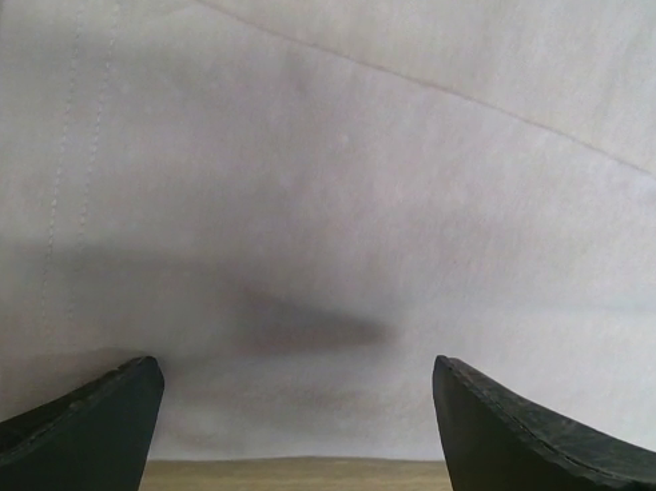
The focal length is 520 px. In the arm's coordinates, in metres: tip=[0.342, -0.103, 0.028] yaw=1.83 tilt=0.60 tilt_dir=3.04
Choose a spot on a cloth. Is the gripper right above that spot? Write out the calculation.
Cloth: at (295, 192)
Spot straight below the gripper: (288, 351)
Gap right in the picture ≈ 0.002 m
Gap up in the picture ≈ 0.048 m
Picture right, in the arm's axes = (cos(yaw), sin(yaw)) = (cos(1.83), sin(1.83)) = (-0.256, 0.967)
Picture up, in the arm's axes = (-sin(yaw), cos(yaw)) = (-0.967, -0.256)
Move = gap right × picture right + gap up × picture up = 0.002 × (-0.256, 0.967) + 0.048 × (-0.967, -0.256) = (-0.047, -0.010) m
New position = tip + move = (0.342, -0.103) + (-0.047, -0.010) = (0.295, -0.113) m
Length of the move = √((-0.047)² + (-0.010)²) = 0.048 m
Lined up (within 0.02 m)? 0.048 ≥ 0.02, so no
